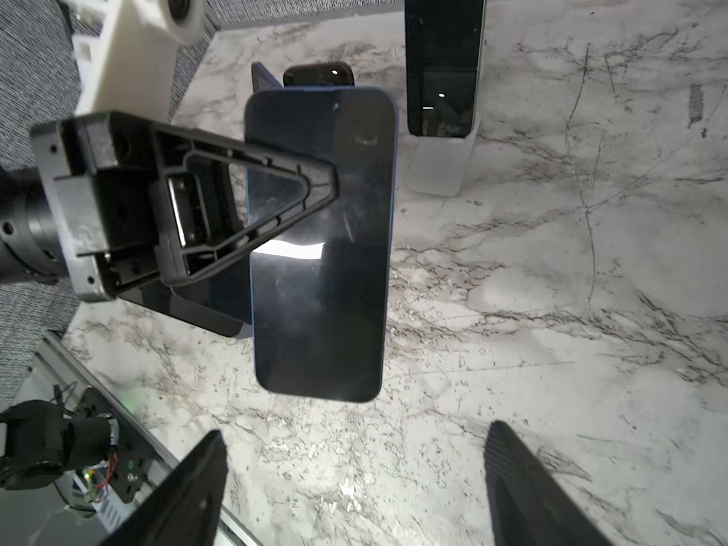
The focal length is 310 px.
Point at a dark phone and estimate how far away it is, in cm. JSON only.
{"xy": [322, 73], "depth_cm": 27.3}
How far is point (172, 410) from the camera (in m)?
0.455
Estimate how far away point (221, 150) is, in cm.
14.0
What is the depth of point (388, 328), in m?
0.359
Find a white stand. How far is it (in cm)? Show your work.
Location: (444, 155)
Endpoints: (418, 145), (469, 158)
Size in the image = √((469 - 418)² + (158 - 145)²) = 53 px
True size ≈ 6.6 cm
Distance = focal length · true size / size in the image = 310 · 6.6 / 53 = 38.6 cm
